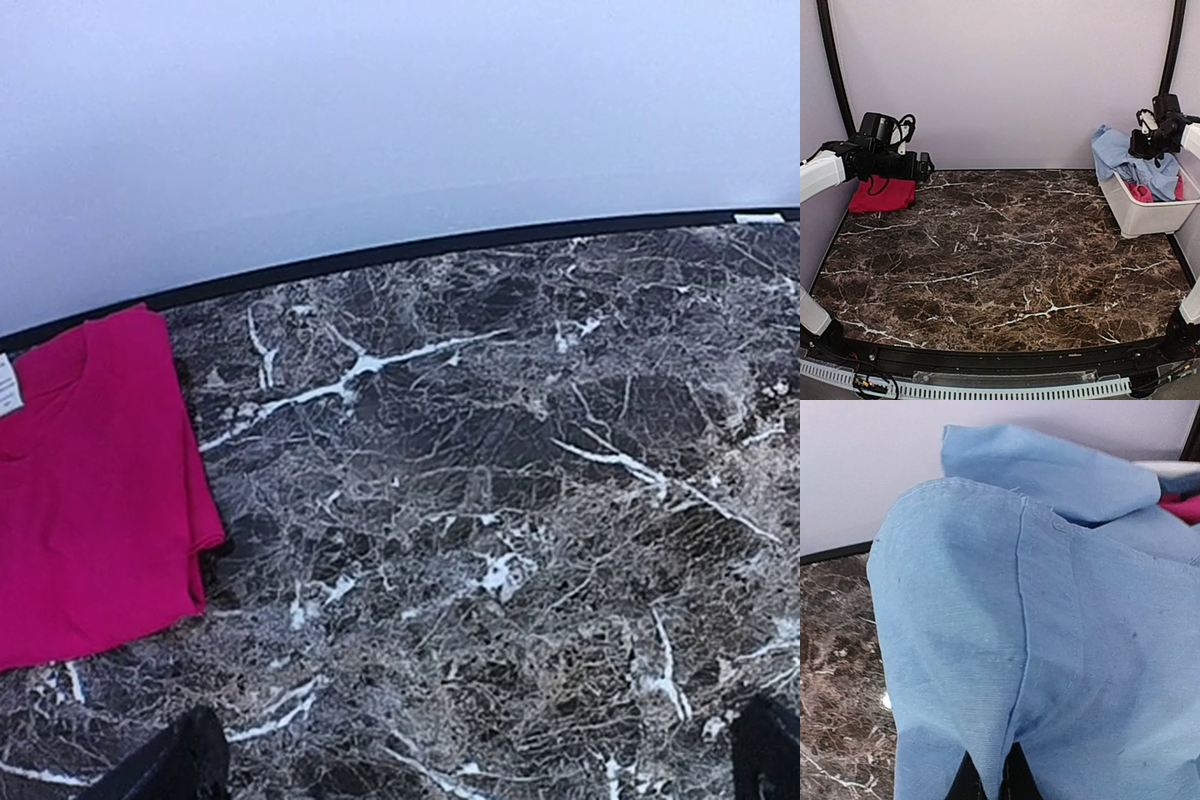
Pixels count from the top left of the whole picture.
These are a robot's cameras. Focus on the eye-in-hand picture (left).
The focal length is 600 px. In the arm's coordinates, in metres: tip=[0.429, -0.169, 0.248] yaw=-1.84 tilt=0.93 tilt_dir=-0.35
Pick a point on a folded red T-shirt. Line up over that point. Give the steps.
Folded red T-shirt: at (44, 511)
Where the gripper would land: (433, 734)
Error right in the picture ≈ -0.237 m
Error up in the picture ≈ 0.104 m
Picture right, in the arm's axes = (cos(yaw), sin(yaw)) = (cos(-1.84), sin(-1.84)) = (-0.266, -0.964)
Picture up, in the arm's axes = (-sin(yaw), cos(yaw)) = (0.964, -0.266)
Move = error right · picture right + error up · picture up = -0.237 · (-0.266, -0.964) + 0.104 · (0.964, -0.266) = (0.163, 0.201) m
Target = tip + move = (0.429, -0.169) + (0.163, 0.201) = (0.592, 0.032) m
Length of the move = √(0.163² + 0.201²) = 0.259 m
Lined up before moving (within 0.02 m)? 0.259 ≥ 0.02, so no
